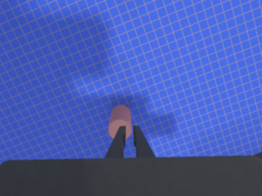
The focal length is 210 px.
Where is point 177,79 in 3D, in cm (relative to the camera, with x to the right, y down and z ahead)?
(4.6, -1.9, 20.9)

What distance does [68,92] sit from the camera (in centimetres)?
21.0

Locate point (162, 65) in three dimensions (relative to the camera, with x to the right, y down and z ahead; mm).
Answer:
(30, -31, 206)

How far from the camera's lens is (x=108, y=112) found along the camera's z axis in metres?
0.22

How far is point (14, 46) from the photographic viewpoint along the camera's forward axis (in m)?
0.20

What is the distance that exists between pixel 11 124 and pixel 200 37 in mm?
207

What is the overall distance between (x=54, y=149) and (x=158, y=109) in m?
0.12

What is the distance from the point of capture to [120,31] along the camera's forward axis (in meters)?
0.20

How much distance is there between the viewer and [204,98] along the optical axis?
0.22 meters

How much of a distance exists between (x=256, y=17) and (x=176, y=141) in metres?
0.14

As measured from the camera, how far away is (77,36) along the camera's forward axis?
0.20 m

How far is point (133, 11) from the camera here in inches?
7.56

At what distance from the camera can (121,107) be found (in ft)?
0.68

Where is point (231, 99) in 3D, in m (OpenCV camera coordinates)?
(0.102, 0.002, 0.216)

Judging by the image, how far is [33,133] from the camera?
220 millimetres

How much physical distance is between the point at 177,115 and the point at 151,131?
0.03 meters
